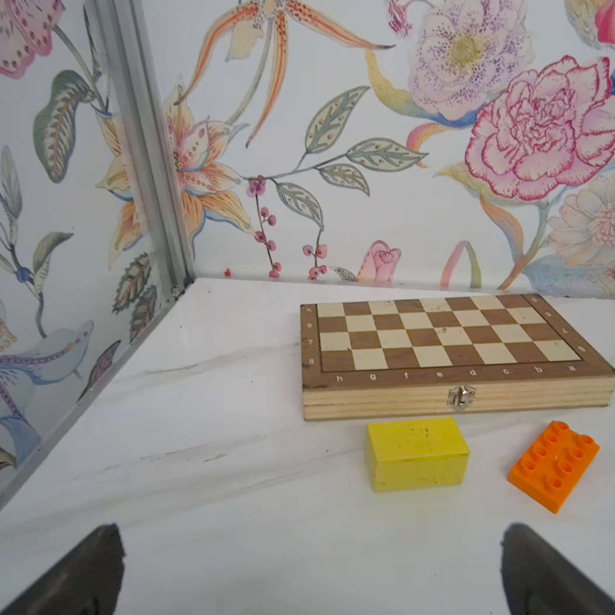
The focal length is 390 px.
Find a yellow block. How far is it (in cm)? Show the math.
Pixel: (417, 453)
Edge pixels: (366, 458), (468, 450)
Size in pixels = √((468 - 366)² + (458 - 450)²) = 102 px
True size ≈ 6.3 cm
Depth = focal length × true size / size in pixels = 390 × 6.3 / 102 = 24.1 cm
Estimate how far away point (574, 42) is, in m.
0.384
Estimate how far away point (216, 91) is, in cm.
44.8
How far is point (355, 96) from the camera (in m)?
0.432
